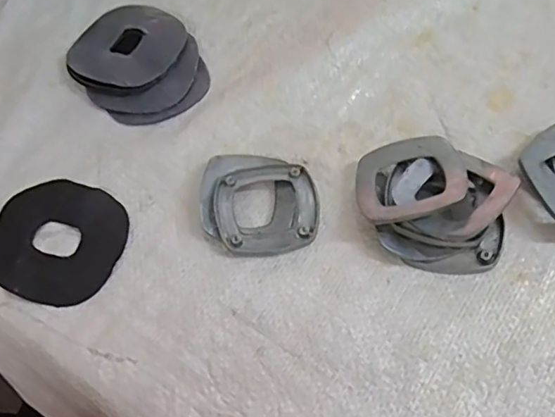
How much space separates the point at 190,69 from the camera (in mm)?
391

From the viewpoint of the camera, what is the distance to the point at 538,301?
1.007 ft

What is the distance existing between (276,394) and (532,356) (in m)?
0.14

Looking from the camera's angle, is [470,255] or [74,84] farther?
[74,84]

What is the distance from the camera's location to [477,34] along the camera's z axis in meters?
0.40

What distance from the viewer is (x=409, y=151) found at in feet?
1.09

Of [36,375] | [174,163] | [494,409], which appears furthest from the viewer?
[174,163]

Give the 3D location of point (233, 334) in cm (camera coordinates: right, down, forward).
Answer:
(-2.4, 6.9, 30.1)

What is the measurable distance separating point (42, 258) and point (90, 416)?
3.79 inches

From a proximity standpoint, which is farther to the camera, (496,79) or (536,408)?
(496,79)

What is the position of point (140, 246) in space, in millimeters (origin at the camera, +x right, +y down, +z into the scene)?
(-83, 23, 327)

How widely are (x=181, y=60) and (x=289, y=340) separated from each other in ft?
0.71

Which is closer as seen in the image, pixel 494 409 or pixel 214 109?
pixel 494 409

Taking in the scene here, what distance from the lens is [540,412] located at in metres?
0.28

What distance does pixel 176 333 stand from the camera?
0.30 metres

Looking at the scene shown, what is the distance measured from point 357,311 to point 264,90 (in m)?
0.17

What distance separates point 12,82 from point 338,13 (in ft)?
0.81

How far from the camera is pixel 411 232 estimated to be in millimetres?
316

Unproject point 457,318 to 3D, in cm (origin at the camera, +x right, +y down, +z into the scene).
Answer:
(9.9, 6.0, 30.4)

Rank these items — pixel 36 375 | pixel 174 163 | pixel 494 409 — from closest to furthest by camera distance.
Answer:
pixel 494 409
pixel 36 375
pixel 174 163

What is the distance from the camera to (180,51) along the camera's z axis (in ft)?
1.30

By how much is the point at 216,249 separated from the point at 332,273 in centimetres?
7.0

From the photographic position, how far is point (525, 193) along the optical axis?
335 mm
